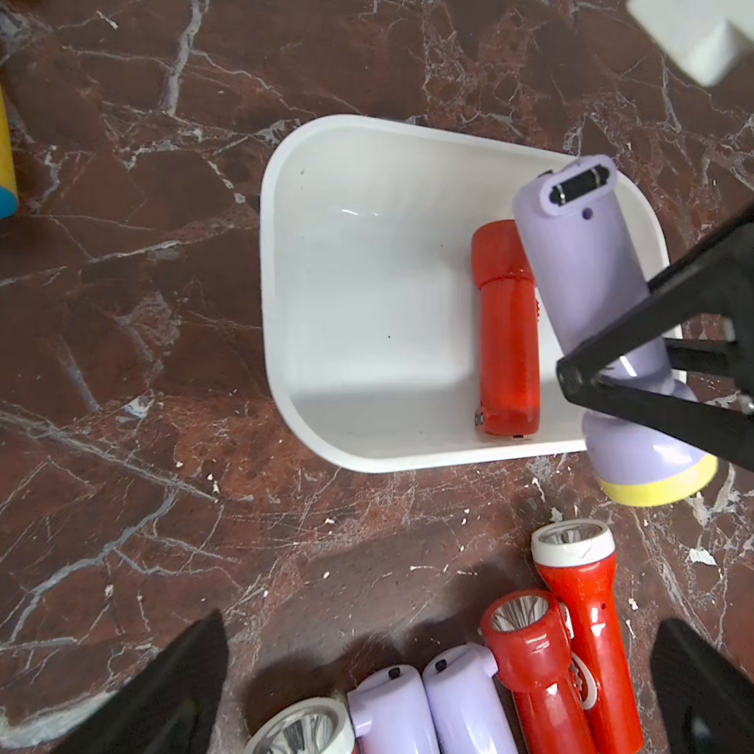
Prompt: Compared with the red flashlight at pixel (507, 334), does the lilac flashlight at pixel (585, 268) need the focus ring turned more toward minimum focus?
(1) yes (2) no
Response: 1

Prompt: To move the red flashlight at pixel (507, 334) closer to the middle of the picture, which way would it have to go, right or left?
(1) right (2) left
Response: 2

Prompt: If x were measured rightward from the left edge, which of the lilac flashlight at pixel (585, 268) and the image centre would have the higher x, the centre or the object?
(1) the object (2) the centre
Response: 1

